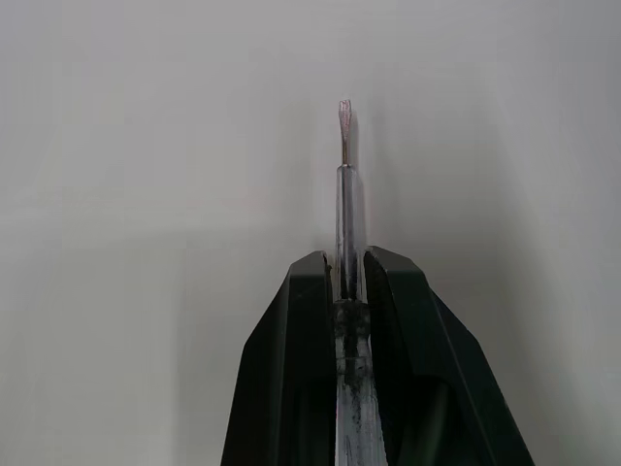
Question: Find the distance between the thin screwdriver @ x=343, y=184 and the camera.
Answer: 0.109 m

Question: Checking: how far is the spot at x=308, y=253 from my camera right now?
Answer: 0.102 m

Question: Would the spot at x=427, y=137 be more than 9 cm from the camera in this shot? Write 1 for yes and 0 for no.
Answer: 1

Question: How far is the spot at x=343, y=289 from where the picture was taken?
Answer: 0.098 m

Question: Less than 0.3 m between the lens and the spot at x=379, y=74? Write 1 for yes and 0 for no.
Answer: 1

